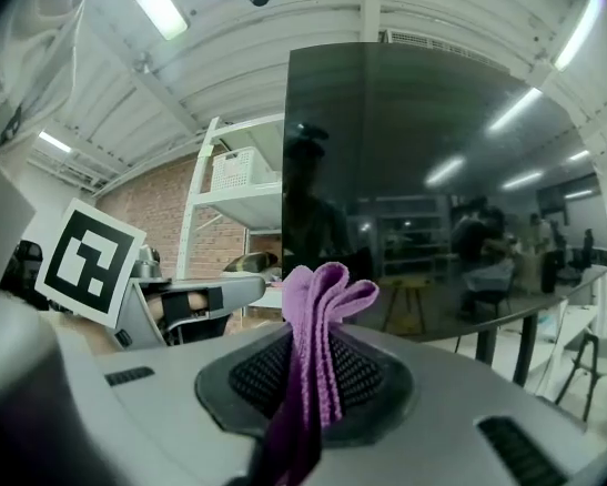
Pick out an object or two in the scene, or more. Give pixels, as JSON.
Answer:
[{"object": "folded purple cloth", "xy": [324, 294]}]

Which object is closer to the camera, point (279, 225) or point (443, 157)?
point (443, 157)

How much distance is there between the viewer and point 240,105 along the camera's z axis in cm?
154.0

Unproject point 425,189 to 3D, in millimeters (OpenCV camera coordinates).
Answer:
(181, -81, 210)

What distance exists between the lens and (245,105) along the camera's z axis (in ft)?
5.077

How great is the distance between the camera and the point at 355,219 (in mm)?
230

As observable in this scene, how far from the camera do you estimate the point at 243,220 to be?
1.043m

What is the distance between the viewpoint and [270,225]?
1.165 meters

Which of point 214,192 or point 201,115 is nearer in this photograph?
point 214,192

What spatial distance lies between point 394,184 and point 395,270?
124mm

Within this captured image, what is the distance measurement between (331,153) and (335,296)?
0.748 ft

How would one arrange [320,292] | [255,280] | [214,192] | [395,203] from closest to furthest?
[320,292] < [255,280] < [395,203] < [214,192]

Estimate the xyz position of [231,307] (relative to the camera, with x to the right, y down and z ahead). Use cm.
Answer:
(-6.9, 6.2, 14.8)

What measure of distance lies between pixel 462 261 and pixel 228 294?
1.021 feet

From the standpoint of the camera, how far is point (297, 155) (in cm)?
25.8

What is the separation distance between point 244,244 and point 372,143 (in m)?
1.198

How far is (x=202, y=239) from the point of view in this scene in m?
1.470

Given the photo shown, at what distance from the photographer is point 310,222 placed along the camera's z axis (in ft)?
0.802
